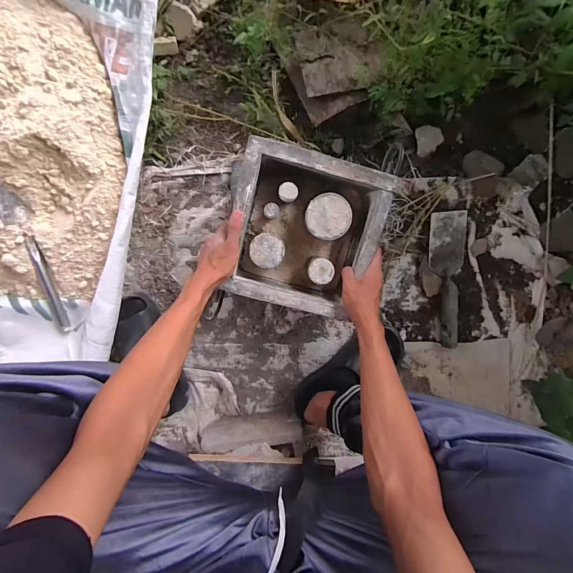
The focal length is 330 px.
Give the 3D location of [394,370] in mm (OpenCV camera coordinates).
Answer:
(151, 118, 461)

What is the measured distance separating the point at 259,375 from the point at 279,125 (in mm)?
501

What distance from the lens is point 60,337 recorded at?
68.2cm

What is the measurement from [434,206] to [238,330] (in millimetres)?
463

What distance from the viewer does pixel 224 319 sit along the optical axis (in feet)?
2.279

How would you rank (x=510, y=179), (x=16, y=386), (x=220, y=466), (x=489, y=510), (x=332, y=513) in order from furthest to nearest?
(x=510, y=179) > (x=220, y=466) > (x=332, y=513) > (x=489, y=510) > (x=16, y=386)

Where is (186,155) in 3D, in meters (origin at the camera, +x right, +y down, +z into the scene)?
(-0.193, -0.253, 0.632)

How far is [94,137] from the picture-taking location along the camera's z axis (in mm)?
602

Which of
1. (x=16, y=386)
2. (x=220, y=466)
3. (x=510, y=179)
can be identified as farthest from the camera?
(x=510, y=179)

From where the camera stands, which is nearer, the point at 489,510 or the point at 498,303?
the point at 489,510

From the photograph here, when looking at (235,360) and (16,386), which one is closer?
(16,386)

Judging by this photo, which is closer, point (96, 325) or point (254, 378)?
point (96, 325)

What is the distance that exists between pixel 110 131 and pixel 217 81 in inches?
8.70

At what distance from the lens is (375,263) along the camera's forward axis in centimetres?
54.1

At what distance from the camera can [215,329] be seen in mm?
697

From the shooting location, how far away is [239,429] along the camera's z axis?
2.161ft

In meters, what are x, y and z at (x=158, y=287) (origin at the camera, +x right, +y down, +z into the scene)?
(-0.267, 0.002, 0.682)

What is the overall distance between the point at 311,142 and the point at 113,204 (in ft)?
1.289

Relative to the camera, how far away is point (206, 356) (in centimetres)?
70.4

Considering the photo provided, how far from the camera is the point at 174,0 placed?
599 mm

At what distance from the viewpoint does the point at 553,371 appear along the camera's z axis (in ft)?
2.252

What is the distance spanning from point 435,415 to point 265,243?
1.148 ft

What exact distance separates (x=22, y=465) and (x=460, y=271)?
2.357 ft
